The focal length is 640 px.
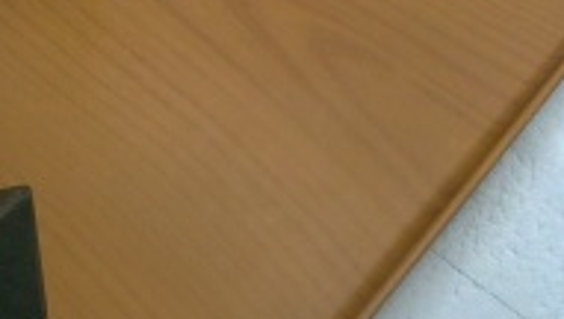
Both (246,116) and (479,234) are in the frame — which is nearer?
(479,234)

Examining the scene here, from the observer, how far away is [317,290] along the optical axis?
0.575ft

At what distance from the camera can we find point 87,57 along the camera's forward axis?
0.221 meters

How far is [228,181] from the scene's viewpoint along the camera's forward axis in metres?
0.194

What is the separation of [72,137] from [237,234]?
64mm

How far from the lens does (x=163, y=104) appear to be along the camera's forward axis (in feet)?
0.686

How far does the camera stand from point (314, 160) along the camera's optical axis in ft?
0.640

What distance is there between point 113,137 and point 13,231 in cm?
12.5

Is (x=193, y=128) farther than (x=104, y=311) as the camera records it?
Yes

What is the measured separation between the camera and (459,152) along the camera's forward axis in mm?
193

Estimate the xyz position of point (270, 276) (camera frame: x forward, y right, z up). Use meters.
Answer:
(0.179, -0.003, -0.033)

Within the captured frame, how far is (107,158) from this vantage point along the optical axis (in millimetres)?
201

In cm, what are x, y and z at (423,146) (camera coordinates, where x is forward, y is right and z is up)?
(19.4, 4.3, 0.4)

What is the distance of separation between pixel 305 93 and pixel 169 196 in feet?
0.178

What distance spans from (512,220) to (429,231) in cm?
2.9

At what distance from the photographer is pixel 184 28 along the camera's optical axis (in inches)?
8.81

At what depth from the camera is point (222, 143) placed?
0.201 metres

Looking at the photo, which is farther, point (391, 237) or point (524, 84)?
point (524, 84)

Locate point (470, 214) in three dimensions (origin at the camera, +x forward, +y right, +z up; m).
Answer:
(0.186, 0.055, -0.016)

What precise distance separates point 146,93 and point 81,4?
0.049 meters

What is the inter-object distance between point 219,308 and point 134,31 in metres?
0.105
